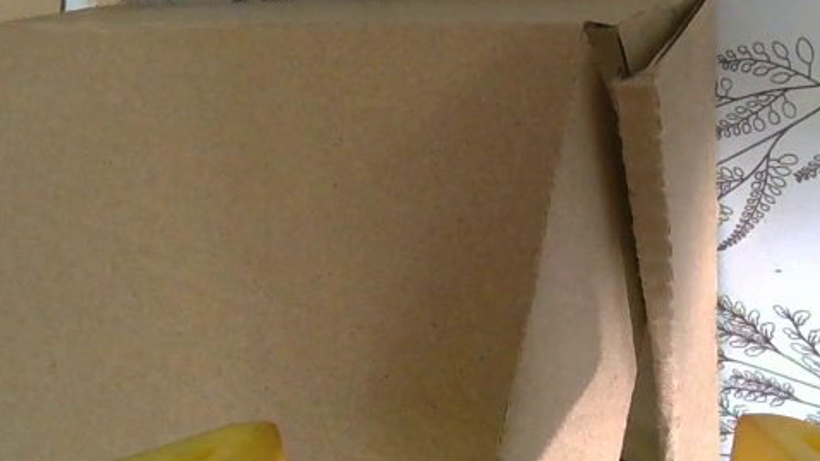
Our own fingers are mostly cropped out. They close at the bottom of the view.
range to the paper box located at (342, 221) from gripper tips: 46 mm
